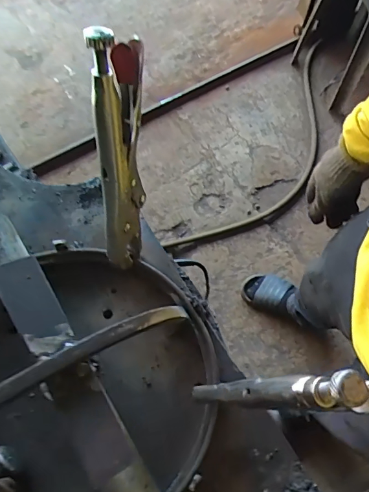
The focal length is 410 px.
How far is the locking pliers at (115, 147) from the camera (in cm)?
28.4
